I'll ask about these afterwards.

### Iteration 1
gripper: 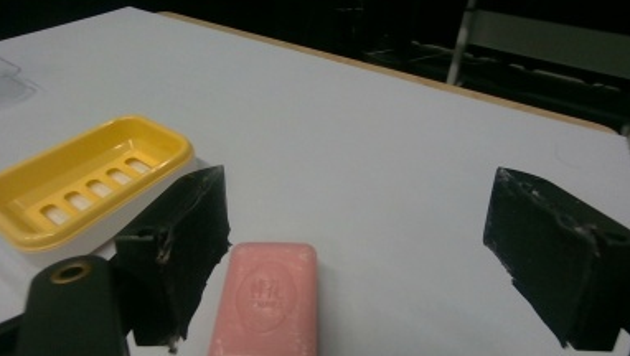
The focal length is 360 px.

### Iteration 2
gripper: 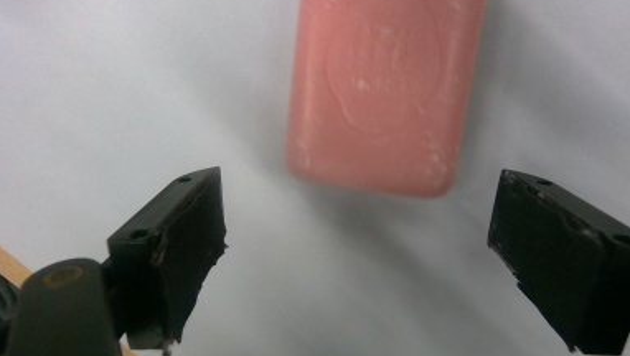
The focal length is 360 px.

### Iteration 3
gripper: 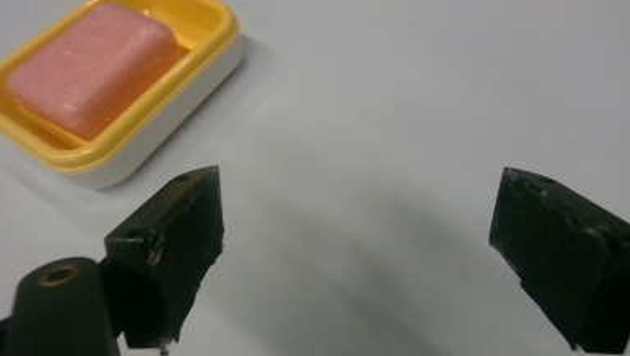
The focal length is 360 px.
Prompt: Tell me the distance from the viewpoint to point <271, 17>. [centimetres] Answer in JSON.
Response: {"result_cm": 25.9}

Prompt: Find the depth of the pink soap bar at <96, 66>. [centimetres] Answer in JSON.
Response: {"result_cm": 18.4}

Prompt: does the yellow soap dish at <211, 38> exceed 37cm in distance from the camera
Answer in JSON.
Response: {"result": false}

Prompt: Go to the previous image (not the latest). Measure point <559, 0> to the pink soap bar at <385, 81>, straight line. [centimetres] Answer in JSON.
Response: {"result_cm": 7.3}

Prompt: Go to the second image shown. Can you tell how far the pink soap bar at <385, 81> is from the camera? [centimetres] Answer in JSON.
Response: {"result_cm": 10.0}

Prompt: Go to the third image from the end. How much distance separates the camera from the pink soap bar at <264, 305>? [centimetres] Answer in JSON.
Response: {"result_cm": 18.8}

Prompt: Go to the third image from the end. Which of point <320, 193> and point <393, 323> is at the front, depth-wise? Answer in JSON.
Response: {"result": "point <393, 323>"}

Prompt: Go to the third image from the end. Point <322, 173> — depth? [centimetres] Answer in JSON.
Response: {"result_cm": 31.6}

